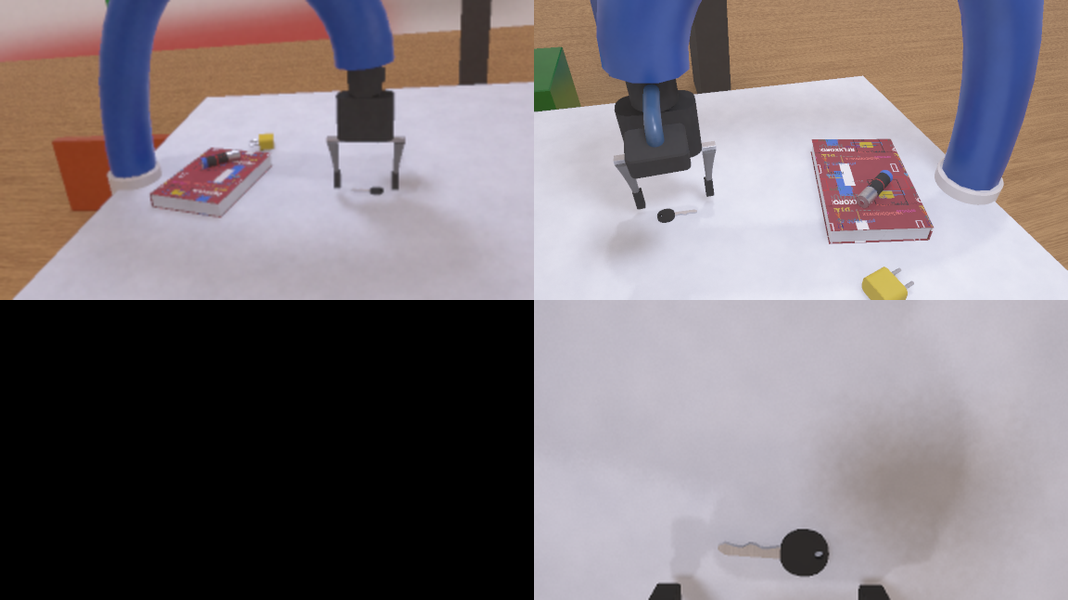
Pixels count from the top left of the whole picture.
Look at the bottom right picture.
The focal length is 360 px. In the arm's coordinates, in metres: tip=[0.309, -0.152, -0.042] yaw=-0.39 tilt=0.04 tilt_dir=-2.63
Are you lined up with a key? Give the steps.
Key: pixel (789, 552)
Where the gripper would land: (770, 576)
Offset right in the image ≈ 0.009 m
Offset up in the image ≈ 0.013 m
Image right, in the arm's axes = (cos(yaw), sin(yaw)) = (cos(-0.39), sin(-0.39)) = (0.925, -0.380)
Image up, in the arm's axes = (-sin(yaw), cos(yaw)) = (0.380, 0.925)
Move = offset right × image right + offset up × image up = 0.009 × (0.925, -0.380) + 0.013 × (0.380, 0.925) = (0.013, 0.009) m
New position = tip + move = (0.309, -0.152) + (0.013, 0.009) = (0.322, -0.143) m
Length of the move = √(0.013² + 0.009²) = 0.016 m
Lined up (within 0.02 m)? 0.016 < 0.02, so yes
